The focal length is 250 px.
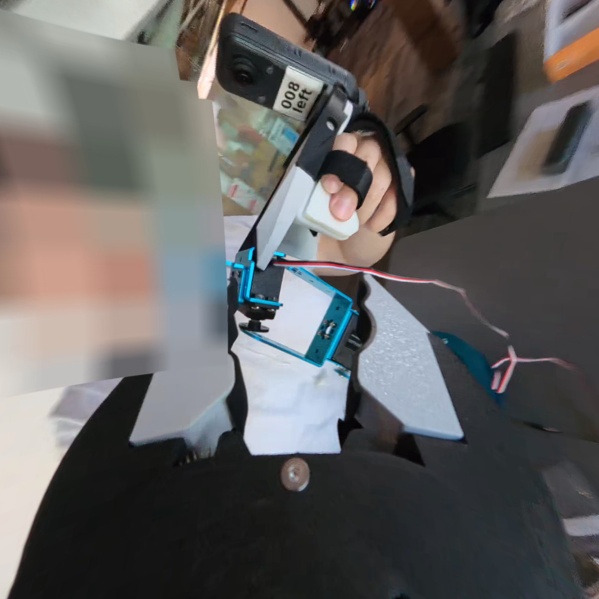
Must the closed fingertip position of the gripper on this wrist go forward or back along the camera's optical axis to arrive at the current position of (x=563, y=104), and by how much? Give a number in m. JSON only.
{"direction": "forward", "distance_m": 0.572}

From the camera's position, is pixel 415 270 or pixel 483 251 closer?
pixel 483 251

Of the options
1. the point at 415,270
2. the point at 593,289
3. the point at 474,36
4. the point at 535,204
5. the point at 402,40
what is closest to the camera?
the point at 593,289

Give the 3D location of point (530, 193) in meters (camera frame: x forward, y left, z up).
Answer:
(0.696, -0.640, 0.293)

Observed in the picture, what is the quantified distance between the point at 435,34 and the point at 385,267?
10.550ft

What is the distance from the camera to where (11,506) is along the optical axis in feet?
0.866

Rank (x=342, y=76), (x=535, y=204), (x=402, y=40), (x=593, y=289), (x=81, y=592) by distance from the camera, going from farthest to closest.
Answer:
(x=402, y=40) → (x=535, y=204) → (x=593, y=289) → (x=342, y=76) → (x=81, y=592)

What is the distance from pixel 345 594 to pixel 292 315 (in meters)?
0.171

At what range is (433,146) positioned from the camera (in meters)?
1.453

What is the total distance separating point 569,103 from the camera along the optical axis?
0.715m

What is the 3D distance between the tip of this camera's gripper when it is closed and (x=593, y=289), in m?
0.327

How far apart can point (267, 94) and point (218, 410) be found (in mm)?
240

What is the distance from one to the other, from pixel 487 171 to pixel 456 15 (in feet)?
11.277

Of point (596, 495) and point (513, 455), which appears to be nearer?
point (513, 455)

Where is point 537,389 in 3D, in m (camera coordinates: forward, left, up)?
(0.262, -0.248, -0.094)

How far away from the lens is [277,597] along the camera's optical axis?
3.7 cm

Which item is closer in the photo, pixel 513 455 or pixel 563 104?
pixel 513 455

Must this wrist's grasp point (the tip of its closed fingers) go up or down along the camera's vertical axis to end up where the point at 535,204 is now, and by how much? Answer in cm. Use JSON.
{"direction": "up", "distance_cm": 11.5}

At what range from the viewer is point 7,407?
0.283m

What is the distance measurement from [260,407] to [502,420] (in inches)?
13.15

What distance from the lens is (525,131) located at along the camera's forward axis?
78.1cm

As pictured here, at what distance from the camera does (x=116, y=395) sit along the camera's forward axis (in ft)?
0.231

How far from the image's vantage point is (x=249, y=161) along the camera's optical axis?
279.0 cm

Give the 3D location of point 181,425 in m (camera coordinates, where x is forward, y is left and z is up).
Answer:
(0.063, 0.030, -0.032)

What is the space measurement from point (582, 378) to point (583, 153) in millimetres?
742

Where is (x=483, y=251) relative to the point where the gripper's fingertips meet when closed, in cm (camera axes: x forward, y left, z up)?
(21.5, -27.1, 5.7)

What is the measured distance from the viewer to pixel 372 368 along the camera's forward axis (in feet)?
0.256
